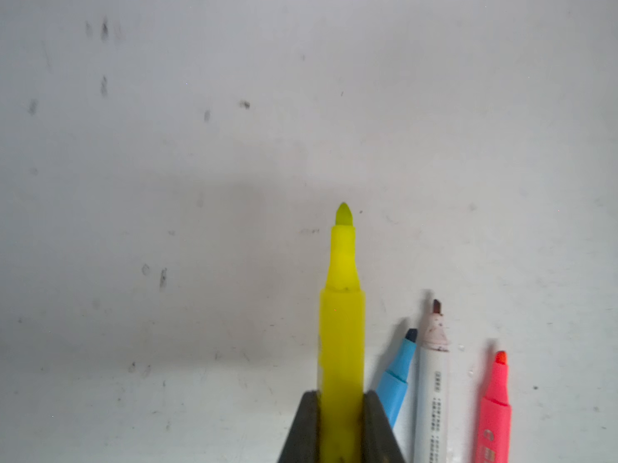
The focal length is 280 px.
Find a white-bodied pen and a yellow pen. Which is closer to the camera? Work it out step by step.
White-bodied pen: at (432, 368), depth ≈ 14.9 cm
Yellow pen: at (341, 358), depth ≈ 8.4 cm
Depths: 8.4 < 14.9
Answer: yellow pen
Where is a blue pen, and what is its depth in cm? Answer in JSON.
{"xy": [391, 389], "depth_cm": 14.7}
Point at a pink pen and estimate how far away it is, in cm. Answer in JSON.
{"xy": [491, 459], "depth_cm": 14.8}
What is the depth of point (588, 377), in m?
0.17
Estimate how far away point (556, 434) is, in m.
0.16
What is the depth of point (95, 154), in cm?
16.6
